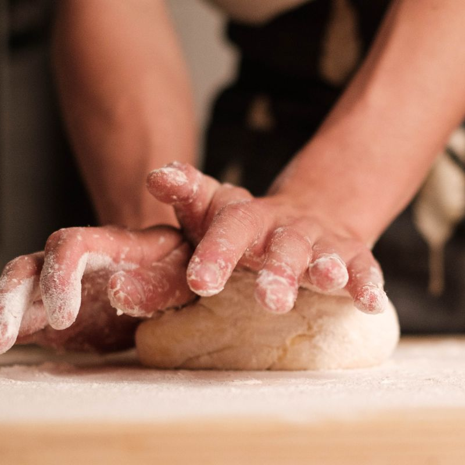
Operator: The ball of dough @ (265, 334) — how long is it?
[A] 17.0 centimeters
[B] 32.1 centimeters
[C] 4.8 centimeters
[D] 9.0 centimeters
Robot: [A] 17.0 centimeters
